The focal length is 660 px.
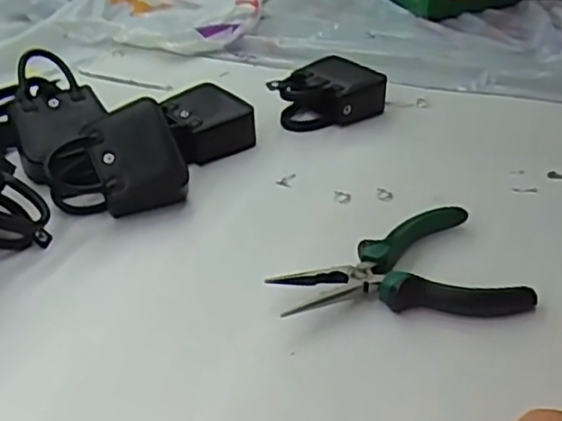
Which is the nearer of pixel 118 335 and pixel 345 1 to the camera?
pixel 118 335

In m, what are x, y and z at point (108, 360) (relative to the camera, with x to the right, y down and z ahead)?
(-0.100, 0.087, 0.381)

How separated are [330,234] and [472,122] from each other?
195mm

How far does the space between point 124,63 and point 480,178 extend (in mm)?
425

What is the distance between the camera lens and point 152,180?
1.553 feet

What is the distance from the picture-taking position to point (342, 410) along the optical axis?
34.5 cm

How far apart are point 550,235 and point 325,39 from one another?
1.297 ft

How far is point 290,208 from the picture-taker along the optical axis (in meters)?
0.506

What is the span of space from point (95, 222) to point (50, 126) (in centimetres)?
8.7

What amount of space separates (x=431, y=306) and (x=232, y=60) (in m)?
0.443

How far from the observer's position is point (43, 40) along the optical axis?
723 mm

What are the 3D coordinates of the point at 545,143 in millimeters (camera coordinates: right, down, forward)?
(228, -58, 571)

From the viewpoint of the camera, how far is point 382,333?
0.394 metres

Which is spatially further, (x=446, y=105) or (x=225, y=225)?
(x=446, y=105)

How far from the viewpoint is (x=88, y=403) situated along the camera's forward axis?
0.356 metres

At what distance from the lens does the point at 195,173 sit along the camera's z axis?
0.540 metres

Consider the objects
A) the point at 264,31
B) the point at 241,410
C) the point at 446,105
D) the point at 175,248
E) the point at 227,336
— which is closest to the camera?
the point at 241,410

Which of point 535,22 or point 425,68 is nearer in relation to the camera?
point 425,68

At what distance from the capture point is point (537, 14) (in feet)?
2.716

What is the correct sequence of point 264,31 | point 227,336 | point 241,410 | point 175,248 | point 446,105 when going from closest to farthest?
point 241,410 < point 227,336 < point 175,248 < point 446,105 < point 264,31

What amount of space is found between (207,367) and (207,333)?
0.089 ft

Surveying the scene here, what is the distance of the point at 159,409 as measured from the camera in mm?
349

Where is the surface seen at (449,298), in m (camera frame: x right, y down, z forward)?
(0.102, 0.053, 0.397)
